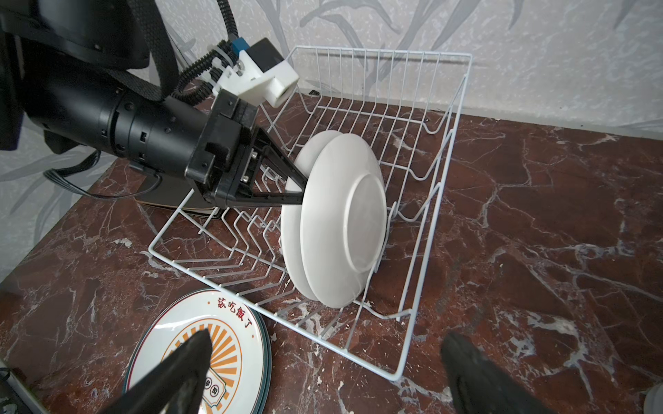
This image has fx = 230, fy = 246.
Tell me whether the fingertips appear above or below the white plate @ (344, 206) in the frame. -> Below
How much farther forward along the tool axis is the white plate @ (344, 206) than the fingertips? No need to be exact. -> 16 centimetres
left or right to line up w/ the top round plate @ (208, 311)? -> Left
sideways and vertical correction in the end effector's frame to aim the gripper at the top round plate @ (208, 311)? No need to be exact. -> Left: 17 centimetres, then down: 20 centimetres
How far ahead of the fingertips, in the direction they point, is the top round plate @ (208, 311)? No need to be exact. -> 19 centimetres
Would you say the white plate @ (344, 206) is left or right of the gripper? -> Right
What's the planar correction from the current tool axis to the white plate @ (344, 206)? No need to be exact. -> Right: 3 centimetres, then down: 2 centimetres
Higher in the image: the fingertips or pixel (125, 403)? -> The fingertips
